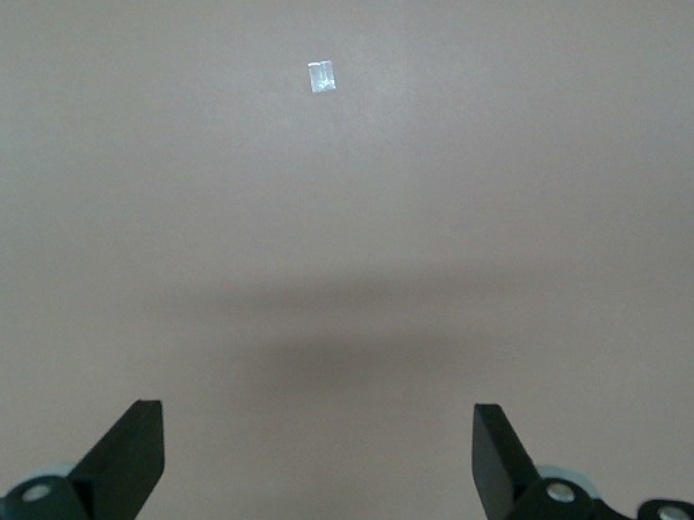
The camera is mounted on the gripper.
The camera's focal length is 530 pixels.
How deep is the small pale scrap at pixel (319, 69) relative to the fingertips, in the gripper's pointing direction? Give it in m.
0.400 meters.
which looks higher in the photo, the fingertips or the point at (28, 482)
The fingertips.
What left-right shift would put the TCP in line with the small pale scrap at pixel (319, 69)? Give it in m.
Left: 0.025 meters.
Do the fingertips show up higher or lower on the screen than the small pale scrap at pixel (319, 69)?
Lower.
